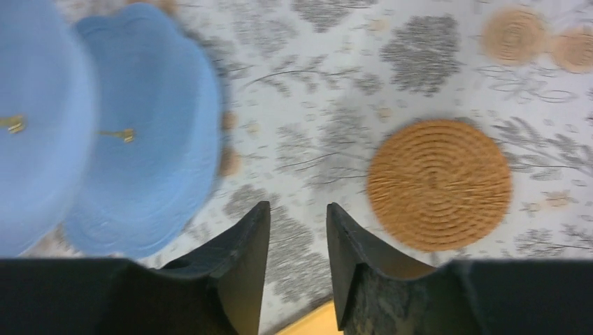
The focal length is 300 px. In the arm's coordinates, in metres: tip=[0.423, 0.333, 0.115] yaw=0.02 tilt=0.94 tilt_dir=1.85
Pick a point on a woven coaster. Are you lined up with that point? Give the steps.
Woven coaster: at (439, 181)
Going straight down, the gripper lands at: (342, 196)
Offset right in the image ≈ 0.073 m
Offset up in the image ≈ 0.012 m
Image right, in the arm's axes = (cos(yaw), sin(yaw)) = (cos(0.02), sin(0.02)) = (1.000, 0.020)
Image up, in the arm's axes = (-sin(yaw), cos(yaw)) = (-0.020, 1.000)
Move = offset right · image right + offset up · image up = 0.073 · (1.000, 0.020) + 0.012 · (-0.020, 1.000) = (0.073, 0.013) m
New position = tip + move = (0.423, 0.333) + (0.073, 0.013) = (0.496, 0.346) m
Distance to move = √(0.073² + 0.013²) = 0.074 m
Lined up (within 0.02 m)? 0.074 ≥ 0.02, so no
